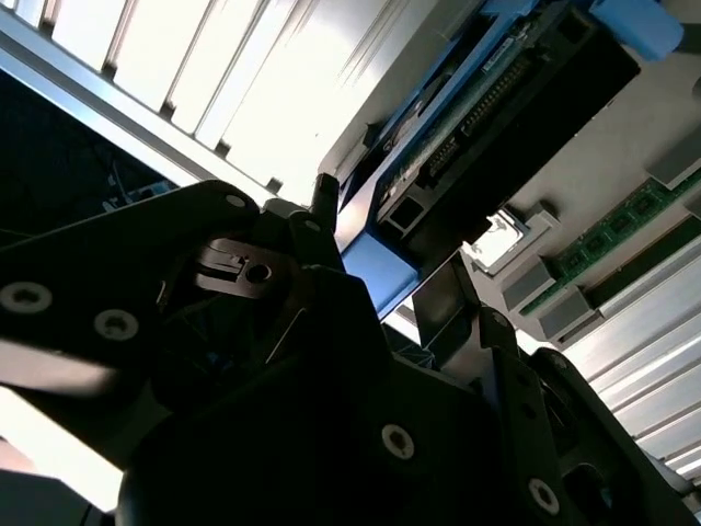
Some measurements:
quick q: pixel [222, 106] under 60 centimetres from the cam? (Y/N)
Y
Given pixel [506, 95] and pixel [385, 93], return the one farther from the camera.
Pixel [385, 93]
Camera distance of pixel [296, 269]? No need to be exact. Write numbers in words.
Ten centimetres
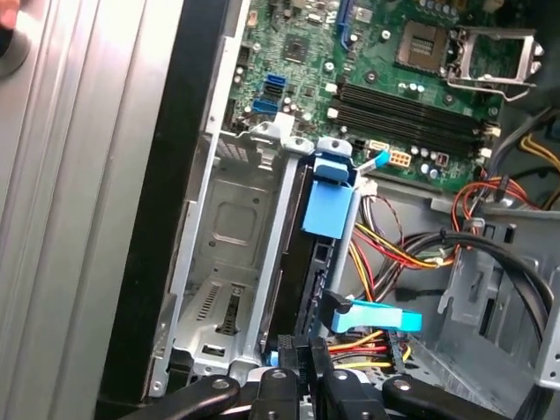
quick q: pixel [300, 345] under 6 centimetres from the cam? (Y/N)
N
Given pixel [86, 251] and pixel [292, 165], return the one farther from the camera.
Pixel [86, 251]
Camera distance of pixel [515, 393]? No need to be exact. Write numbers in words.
Twenty-three centimetres
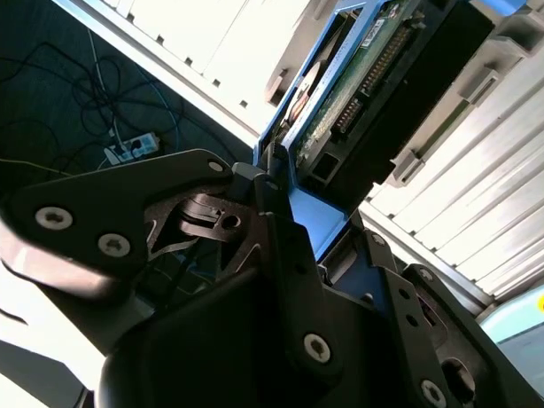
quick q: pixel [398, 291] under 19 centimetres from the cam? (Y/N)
Y
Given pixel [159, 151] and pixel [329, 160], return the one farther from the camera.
Pixel [159, 151]
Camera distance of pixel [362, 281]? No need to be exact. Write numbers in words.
Eleven centimetres
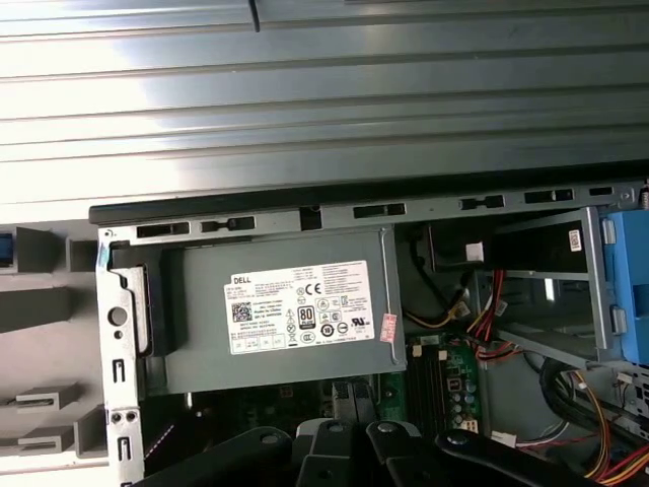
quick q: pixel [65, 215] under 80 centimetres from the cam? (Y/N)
Y
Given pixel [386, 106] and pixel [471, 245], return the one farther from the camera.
Pixel [386, 106]
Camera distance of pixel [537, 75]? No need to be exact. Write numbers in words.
Thirty-nine centimetres
